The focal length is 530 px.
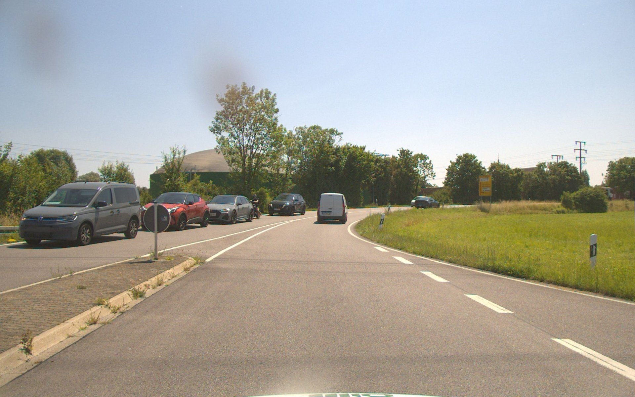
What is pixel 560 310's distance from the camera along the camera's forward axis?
7.92 meters

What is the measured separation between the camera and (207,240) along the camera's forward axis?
18.2 meters

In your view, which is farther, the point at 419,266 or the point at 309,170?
the point at 309,170

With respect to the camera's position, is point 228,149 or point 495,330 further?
point 228,149

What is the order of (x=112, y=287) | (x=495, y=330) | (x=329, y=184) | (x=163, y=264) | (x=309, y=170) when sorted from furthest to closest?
(x=329, y=184) > (x=309, y=170) > (x=163, y=264) > (x=112, y=287) > (x=495, y=330)

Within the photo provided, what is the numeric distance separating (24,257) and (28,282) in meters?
4.03

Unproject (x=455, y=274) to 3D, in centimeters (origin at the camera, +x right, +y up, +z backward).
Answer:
(292, -165, -1171)

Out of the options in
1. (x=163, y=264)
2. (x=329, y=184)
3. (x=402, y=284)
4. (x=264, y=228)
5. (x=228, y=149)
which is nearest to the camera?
(x=402, y=284)

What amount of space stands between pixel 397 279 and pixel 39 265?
297 inches

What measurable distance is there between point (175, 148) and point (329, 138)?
3078cm

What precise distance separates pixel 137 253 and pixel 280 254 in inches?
147

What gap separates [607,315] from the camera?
25.0 feet

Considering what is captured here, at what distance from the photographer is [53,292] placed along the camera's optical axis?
25.4 feet

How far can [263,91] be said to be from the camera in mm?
46519

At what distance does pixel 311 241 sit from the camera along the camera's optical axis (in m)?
19.4

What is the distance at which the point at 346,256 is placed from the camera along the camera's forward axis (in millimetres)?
14760

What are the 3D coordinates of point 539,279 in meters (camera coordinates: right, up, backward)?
(4.55, -1.68, -11.19)

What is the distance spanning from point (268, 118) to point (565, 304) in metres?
36.7

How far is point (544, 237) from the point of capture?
27317mm

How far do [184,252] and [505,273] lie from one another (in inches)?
316

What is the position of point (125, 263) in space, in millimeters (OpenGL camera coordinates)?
(-4113, -1356, -11115)

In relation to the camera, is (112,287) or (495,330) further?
(112,287)

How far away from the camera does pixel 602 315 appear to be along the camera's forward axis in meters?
7.63
